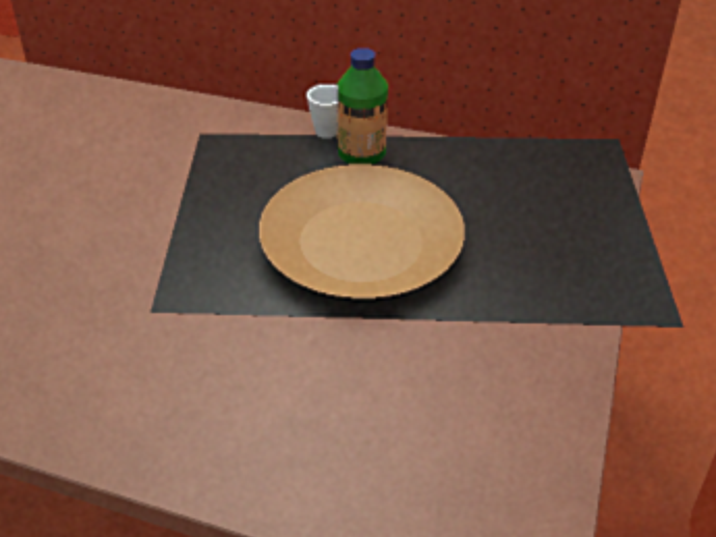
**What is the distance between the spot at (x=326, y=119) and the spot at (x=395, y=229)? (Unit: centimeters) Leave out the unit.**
21

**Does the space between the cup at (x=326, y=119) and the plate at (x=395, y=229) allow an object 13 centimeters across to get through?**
No.

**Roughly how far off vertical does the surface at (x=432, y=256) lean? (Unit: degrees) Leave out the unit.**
66

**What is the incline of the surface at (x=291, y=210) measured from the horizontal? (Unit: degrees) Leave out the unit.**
25

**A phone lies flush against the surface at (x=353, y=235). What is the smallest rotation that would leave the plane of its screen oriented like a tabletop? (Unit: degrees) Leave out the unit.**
0

